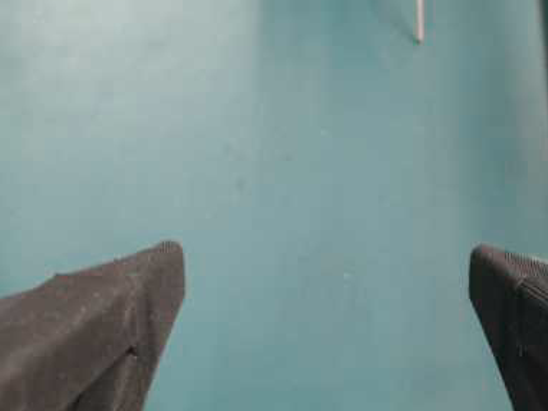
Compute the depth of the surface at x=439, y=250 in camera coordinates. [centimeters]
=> Around 27.5 cm.
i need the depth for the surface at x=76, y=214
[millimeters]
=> The depth is 281 mm.
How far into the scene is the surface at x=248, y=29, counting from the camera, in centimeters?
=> I'd estimate 31.6 cm.
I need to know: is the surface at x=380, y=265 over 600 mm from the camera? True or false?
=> false
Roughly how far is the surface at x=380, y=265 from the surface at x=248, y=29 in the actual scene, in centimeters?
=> The distance is about 9.9 cm.
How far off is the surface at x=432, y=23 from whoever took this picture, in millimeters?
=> Close to 318 mm.
